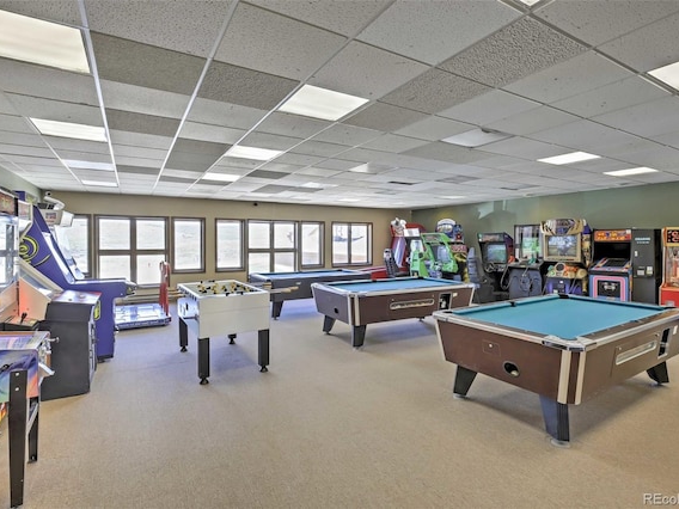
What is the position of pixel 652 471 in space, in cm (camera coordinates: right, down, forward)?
(188, 130, 220)

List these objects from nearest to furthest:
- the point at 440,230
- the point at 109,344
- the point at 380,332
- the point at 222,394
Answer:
the point at 222,394 < the point at 109,344 < the point at 380,332 < the point at 440,230

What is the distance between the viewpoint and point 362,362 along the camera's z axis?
4204 millimetres

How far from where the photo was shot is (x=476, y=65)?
2.15 meters

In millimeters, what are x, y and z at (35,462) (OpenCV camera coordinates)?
(-1896, 1300, 2267)

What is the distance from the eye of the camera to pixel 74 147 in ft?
13.0

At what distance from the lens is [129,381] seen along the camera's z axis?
3614 millimetres

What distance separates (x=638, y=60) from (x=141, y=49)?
109 inches

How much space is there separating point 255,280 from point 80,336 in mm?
3548

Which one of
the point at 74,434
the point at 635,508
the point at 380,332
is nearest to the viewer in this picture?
the point at 635,508

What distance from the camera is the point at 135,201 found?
7.95 meters

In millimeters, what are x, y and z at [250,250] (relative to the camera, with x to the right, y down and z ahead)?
(-2276, -105, 9313)

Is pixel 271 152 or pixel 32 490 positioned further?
pixel 271 152

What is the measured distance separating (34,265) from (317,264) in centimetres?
696

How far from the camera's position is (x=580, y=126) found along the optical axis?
3.23m

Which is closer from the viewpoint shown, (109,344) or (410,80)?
(410,80)

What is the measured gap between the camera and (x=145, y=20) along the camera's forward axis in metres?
1.70

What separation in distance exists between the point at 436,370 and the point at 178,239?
686 cm

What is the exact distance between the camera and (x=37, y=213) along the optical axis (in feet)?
13.8

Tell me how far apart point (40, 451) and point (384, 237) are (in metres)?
9.84

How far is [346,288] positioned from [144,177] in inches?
144

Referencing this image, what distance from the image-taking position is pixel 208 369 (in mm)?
3577

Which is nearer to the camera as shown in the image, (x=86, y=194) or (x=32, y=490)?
(x=32, y=490)
